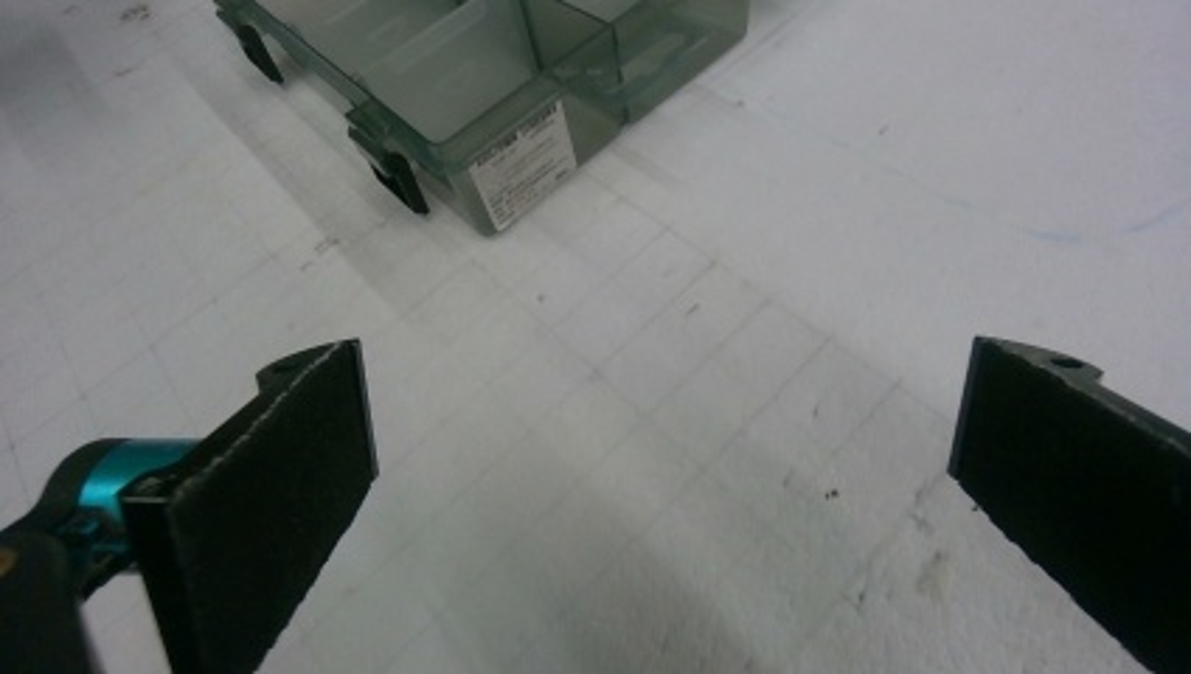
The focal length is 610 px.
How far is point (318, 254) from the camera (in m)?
0.208
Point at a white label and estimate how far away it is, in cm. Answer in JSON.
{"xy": [523, 167], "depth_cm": 18.2}
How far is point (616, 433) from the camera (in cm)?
15.5
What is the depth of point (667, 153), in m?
0.202
